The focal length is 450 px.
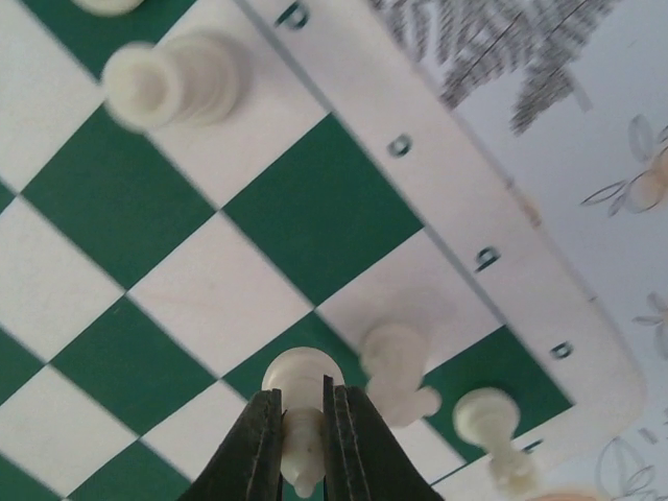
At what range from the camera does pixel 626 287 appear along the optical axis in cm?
12.5

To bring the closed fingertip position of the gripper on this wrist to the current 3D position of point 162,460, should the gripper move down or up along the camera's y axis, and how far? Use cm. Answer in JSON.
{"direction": "down", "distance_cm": 3.4}

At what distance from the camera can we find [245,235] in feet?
0.377

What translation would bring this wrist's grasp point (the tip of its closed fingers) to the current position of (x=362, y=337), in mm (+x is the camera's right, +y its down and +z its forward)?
(13, -10, 32)

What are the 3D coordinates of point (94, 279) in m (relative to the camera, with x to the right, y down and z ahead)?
(-0.066, 0.008, 0.118)

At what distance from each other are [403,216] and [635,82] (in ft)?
0.195

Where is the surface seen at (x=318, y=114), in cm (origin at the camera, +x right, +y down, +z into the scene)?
(-0.4, -3.2, 10.5)

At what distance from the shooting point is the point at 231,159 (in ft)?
0.354

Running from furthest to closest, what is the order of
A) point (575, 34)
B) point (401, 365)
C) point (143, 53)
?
point (401, 365), point (575, 34), point (143, 53)

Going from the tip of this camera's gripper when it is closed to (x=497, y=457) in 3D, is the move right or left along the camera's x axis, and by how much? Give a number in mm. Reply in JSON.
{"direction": "right", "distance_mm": 47}

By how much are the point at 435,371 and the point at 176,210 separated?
85 millimetres

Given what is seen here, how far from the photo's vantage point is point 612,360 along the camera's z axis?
0.132 m

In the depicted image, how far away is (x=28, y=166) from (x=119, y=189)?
2.3cm

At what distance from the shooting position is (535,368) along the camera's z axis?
0.132 meters

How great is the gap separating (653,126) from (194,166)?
0.359 feet

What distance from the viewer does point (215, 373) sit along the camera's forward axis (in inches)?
5.11

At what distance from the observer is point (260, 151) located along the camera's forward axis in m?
0.107

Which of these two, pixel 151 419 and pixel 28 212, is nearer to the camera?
pixel 28 212

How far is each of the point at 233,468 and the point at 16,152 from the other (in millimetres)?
96

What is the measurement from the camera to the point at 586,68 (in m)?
0.105

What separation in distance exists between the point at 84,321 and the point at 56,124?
0.179 ft

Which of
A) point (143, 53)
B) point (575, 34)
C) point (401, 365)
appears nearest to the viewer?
point (143, 53)

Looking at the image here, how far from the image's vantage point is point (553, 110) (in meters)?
0.108

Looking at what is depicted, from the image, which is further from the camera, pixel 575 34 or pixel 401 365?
pixel 401 365

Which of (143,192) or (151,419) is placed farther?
(151,419)

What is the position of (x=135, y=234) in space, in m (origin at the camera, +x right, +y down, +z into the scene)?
(-0.052, -0.004, 0.114)

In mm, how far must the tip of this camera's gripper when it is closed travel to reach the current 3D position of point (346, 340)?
34
